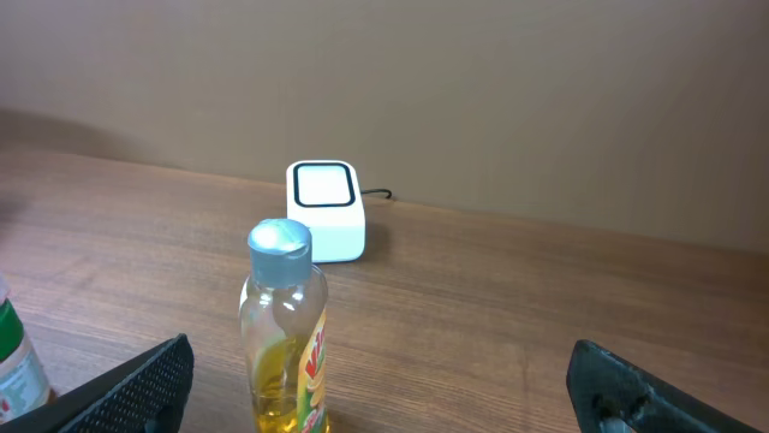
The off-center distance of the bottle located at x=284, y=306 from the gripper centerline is 4.9 centimetres left.
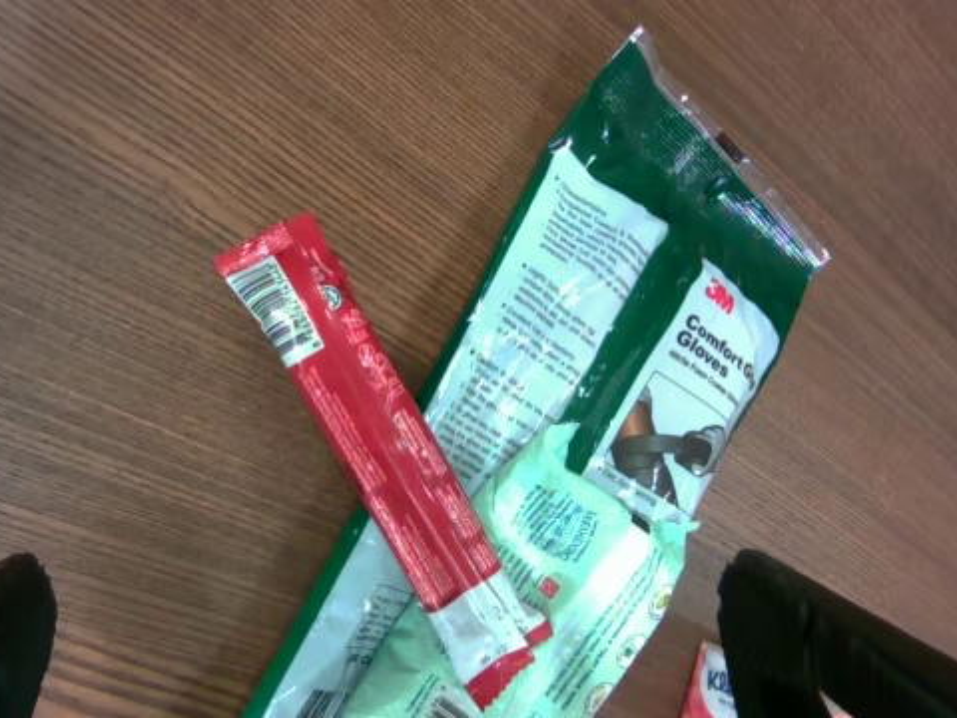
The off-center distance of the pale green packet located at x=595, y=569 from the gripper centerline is 6.5 centimetres right.
